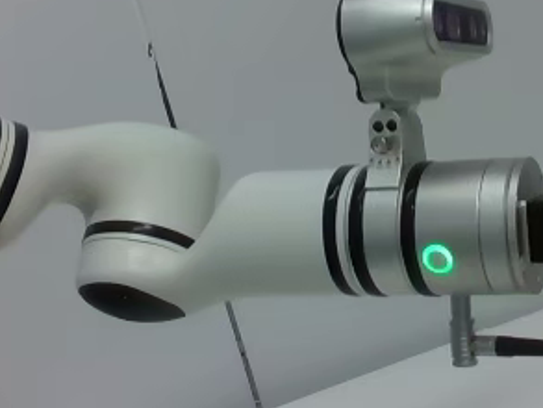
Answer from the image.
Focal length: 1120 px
### Does the spot at pixel x=169, y=373 appear deeper in the image than the spot at pixel x=63, y=158? True or false?
true

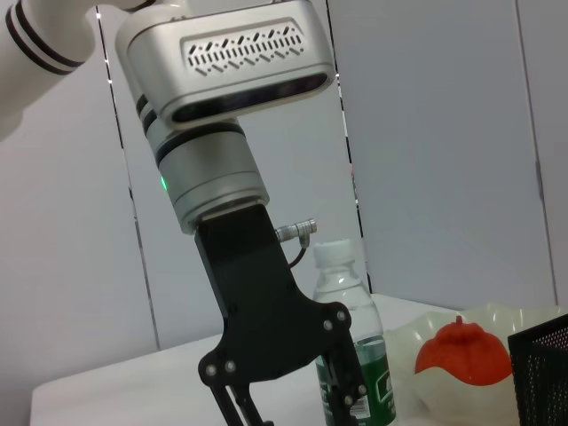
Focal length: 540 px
### Does the orange at x=457, y=346 appear deeper in the image than the bottle at x=378, y=380? True or false?
true

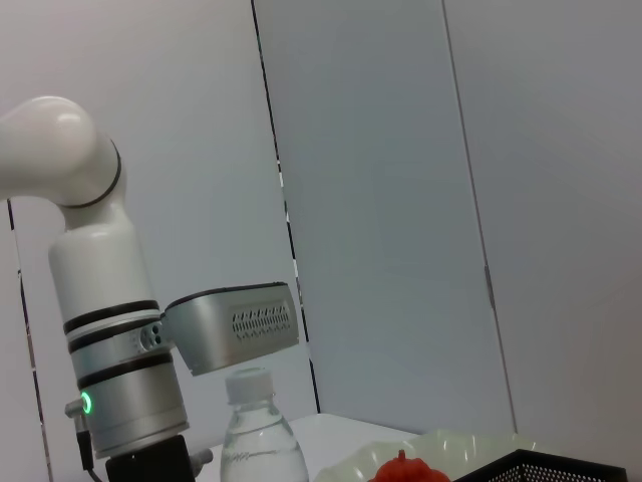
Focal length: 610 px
### Does the bottle at x=253, y=423 appear deeper in the image than the spot at pixel x=570, y=55? True or false?
false

